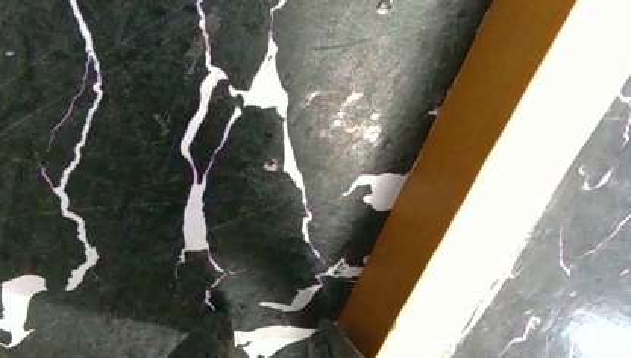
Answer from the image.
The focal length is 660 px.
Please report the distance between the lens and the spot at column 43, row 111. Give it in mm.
108 millimetres
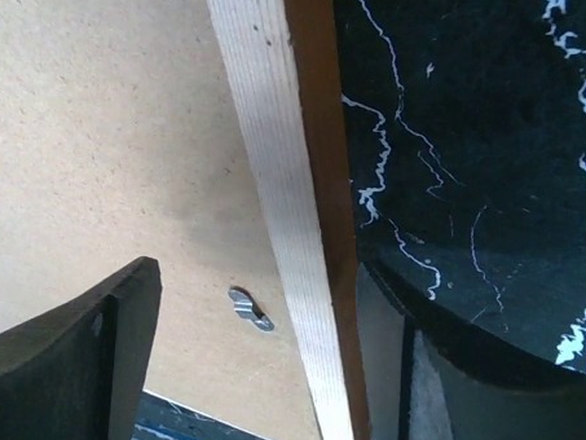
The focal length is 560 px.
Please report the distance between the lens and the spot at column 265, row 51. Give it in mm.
100 millimetres
